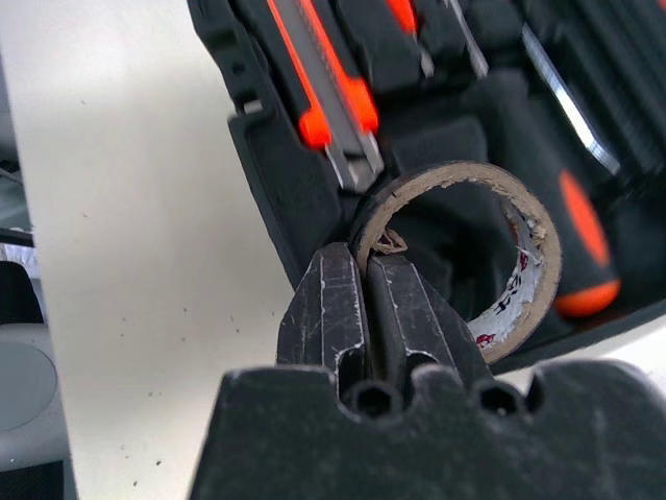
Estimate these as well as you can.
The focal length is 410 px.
How far is the point at column 72, row 250 from where the picture was taken?
Answer: 152 millimetres
which is nearer, the point at column 635, row 94 or the point at column 617, row 323
Answer: the point at column 617, row 323
Estimate the distance from the camera to the point at column 443, row 432.
Answer: 52 millimetres
Need depth of the point at column 343, row 106 from the camera.
Answer: 144 millimetres
Along the viewing direction, how far away is the point at column 201, row 293?
Answer: 149 millimetres
